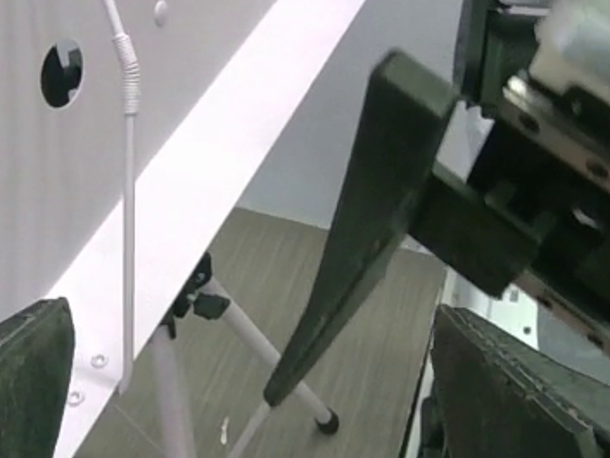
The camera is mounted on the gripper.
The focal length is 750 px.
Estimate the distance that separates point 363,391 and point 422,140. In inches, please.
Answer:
21.4 inches
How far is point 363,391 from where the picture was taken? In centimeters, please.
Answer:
70.5 centimeters
